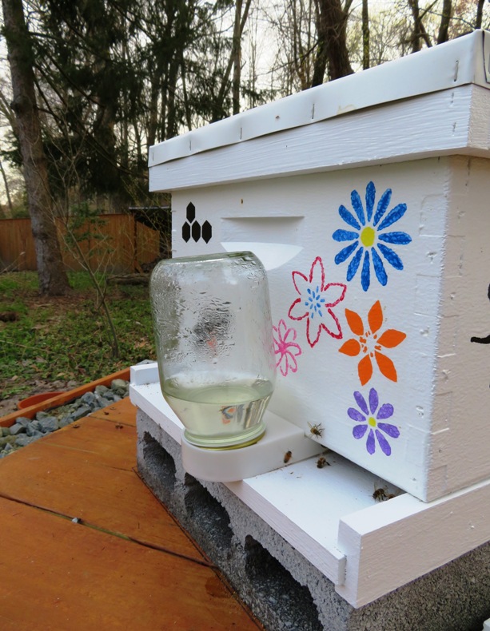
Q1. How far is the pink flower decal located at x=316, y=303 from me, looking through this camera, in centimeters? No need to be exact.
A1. The camera is 53 centimeters from the pink flower decal located at x=316, y=303.

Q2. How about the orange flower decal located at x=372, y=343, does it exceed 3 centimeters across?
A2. Yep.

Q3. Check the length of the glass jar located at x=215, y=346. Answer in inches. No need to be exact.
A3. About 6 inches, I think.

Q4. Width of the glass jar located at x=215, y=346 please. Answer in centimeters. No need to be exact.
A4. 10 centimeters or so.

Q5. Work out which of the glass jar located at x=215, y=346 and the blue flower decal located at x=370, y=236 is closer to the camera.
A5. The blue flower decal is nearer.

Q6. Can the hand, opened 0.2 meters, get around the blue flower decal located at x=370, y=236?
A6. Yep.

